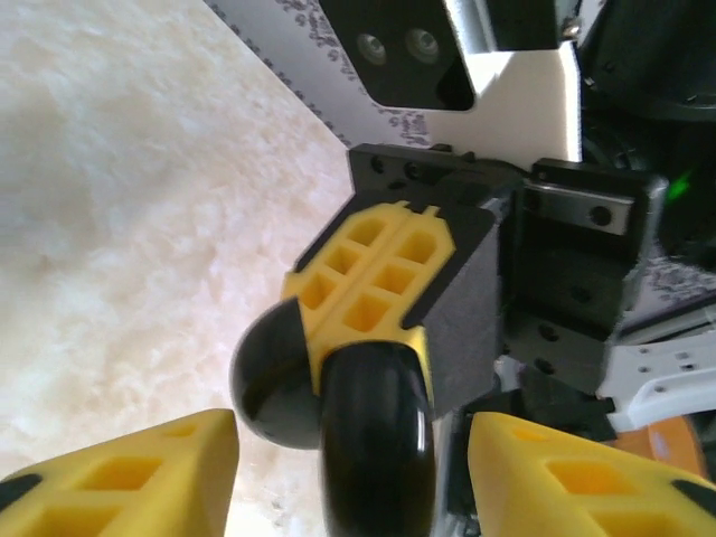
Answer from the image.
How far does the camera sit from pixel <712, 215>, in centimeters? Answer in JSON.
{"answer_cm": 17.3}
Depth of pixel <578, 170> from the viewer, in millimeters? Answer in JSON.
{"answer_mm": 122}
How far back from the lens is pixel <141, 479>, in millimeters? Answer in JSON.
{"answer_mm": 71}
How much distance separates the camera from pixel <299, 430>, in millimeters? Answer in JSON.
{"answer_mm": 101}
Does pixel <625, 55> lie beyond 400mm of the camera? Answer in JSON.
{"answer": false}
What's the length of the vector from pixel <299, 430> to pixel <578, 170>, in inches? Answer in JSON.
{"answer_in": 4.0}
